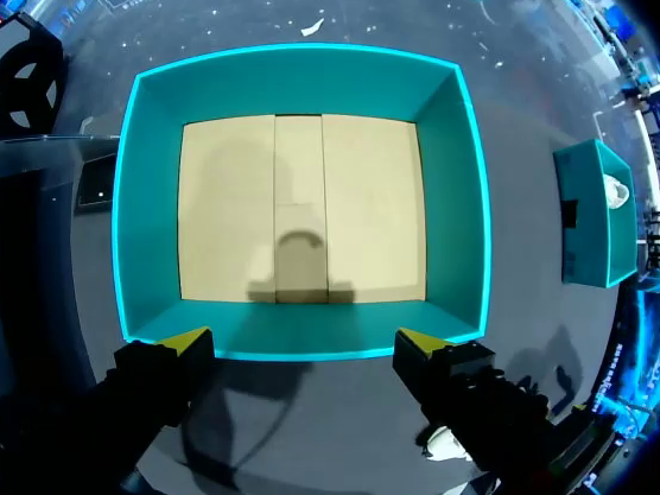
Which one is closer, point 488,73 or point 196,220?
point 196,220

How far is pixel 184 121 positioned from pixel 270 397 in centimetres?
44.3

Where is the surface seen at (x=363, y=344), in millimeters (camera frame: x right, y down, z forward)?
(31, 88, 216)

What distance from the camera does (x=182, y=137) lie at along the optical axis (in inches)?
12.02

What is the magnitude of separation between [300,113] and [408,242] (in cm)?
23.9

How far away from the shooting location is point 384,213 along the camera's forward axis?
33.8 centimetres

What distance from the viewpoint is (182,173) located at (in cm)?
30.9

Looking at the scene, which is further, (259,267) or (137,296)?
(259,267)

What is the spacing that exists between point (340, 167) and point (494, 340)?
0.408m

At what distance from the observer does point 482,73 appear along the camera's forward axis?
35.1 cm

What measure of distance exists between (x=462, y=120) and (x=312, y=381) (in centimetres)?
39.8

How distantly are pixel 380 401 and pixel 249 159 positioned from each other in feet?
1.391

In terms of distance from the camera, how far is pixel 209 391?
32.7cm

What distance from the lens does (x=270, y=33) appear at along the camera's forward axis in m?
0.310

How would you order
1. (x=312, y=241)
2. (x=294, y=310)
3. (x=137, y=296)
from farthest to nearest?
(x=312, y=241) > (x=294, y=310) > (x=137, y=296)

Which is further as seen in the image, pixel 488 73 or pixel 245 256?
pixel 488 73

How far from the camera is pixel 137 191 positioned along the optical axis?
0.211m

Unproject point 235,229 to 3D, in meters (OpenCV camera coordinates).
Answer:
(-0.126, -0.024, 0.320)

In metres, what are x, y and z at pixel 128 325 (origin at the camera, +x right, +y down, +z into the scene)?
(-0.204, 0.082, 0.187)

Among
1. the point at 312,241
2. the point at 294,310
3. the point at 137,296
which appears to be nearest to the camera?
the point at 137,296

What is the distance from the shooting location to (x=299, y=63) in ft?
0.701

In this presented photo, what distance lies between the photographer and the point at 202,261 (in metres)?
0.317

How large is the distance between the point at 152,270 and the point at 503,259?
533 mm
